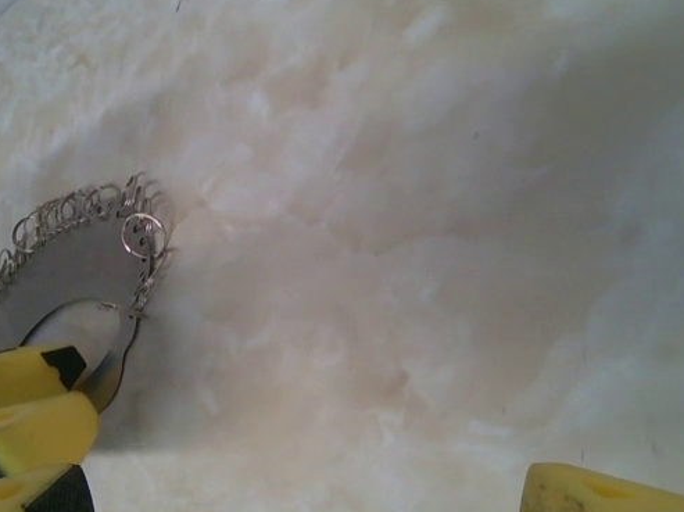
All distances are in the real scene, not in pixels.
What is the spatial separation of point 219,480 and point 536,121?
0.171 m

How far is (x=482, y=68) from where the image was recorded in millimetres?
189

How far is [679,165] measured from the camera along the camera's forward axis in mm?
150

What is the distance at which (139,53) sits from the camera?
0.315m

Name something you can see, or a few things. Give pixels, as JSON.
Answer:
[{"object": "keyring", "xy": [82, 265]}]

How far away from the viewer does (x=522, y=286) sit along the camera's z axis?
0.537 ft

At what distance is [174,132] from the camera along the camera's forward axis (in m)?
0.278

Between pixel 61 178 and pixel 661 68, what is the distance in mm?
317

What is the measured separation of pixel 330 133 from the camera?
0.219 meters

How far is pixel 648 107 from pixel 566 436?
0.304 feet

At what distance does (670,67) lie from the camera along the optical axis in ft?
0.516

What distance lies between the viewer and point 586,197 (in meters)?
0.160

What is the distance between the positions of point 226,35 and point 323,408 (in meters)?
0.190

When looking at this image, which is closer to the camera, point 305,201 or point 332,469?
point 332,469

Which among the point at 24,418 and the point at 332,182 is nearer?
the point at 24,418

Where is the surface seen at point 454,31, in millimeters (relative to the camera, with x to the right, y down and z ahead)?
(39, -79, 199)

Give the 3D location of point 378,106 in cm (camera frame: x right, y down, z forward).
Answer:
(1.3, -5.6, 20.9)

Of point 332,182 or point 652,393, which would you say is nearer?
point 652,393
